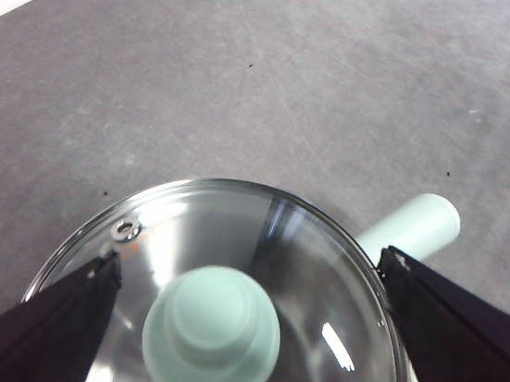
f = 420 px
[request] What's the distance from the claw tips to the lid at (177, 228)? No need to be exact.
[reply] 8 cm
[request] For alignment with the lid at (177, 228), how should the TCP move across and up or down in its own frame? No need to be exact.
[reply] left by 4 cm and down by 3 cm
